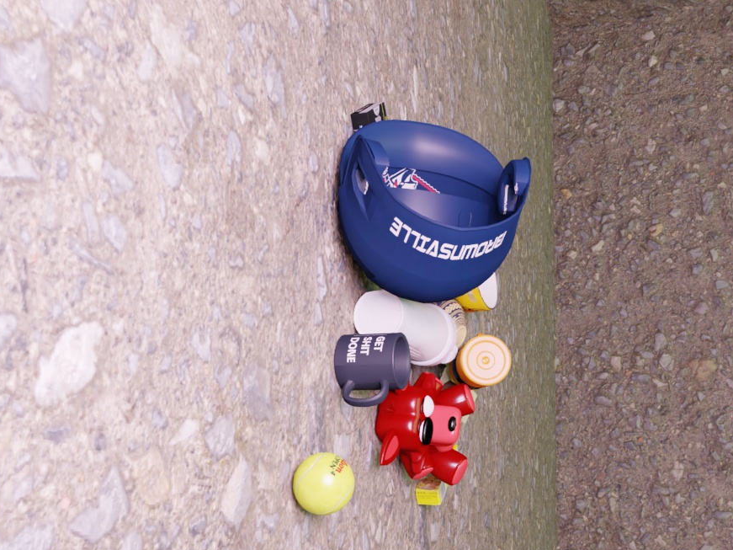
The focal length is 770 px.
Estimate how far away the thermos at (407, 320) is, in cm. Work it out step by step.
Edges: (353, 316), (457, 346)
Real size across the view ~ 15.5 cm
Apparent size = sqrt((457 - 353)**2 + (346 - 316)**2) = 108 px
Distance = focal length * real size / apparent size = 770 * 15.5 / 108 = 110.5 cm
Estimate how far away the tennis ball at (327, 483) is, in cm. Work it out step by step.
Edges: (292, 482), (355, 482)
Real size across the view ~ 6.8 cm
Apparent size = 355 - 292 = 63 px
Distance = focal length * real size / apparent size = 770 * 6.8 / 63 = 83.1 cm
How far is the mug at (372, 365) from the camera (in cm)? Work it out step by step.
Edges: (334, 369), (411, 369)
Real size across the view ~ 9.6 cm
Apparent size = 411 - 334 = 77 px
Distance = focal length * real size / apparent size = 770 * 9.6 / 77 = 96.0 cm
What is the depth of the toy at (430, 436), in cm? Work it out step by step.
Edges: (423, 372), (423, 477)
Real size across the view ~ 15.2 cm
Apparent size = 477 - 372 = 105 px
Distance = focal length * real size / apparent size = 770 * 15.2 / 105 = 111.5 cm
